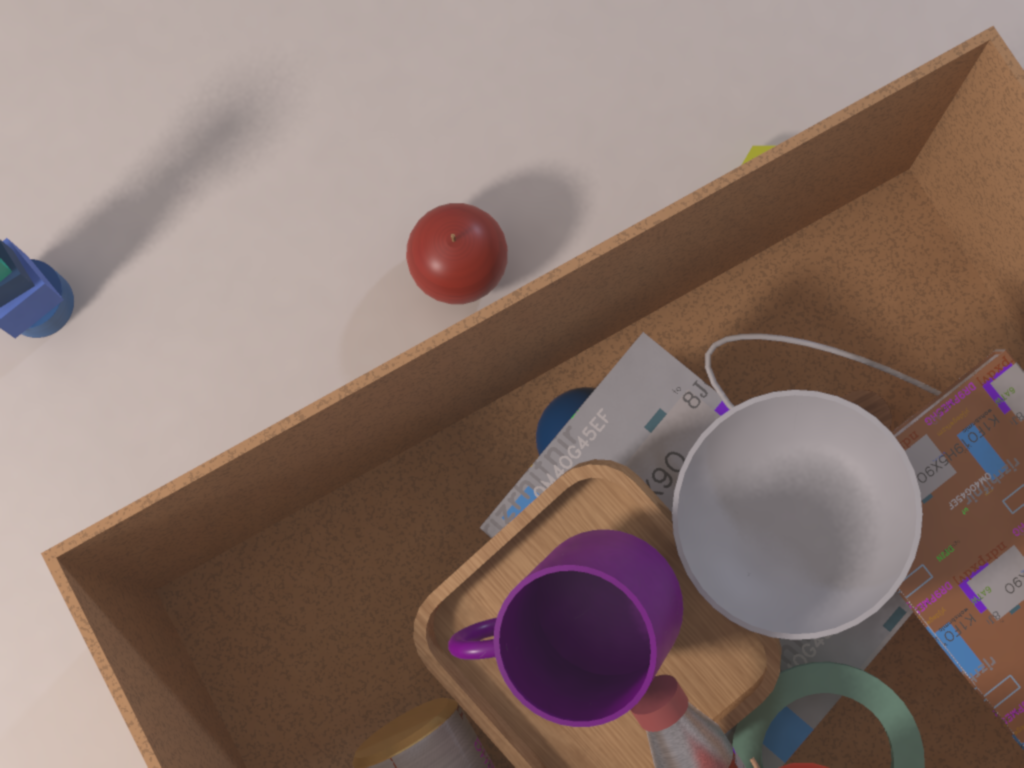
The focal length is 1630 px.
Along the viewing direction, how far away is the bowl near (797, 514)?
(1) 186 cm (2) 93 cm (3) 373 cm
(2)
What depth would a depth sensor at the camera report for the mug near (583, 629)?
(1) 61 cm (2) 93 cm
(2)
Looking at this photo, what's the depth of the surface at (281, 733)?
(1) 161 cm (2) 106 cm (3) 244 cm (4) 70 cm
(2)
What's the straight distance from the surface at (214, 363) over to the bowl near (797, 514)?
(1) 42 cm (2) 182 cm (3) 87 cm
(1)
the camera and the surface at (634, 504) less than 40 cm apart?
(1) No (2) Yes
(1)
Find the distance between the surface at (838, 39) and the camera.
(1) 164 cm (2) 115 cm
(2)
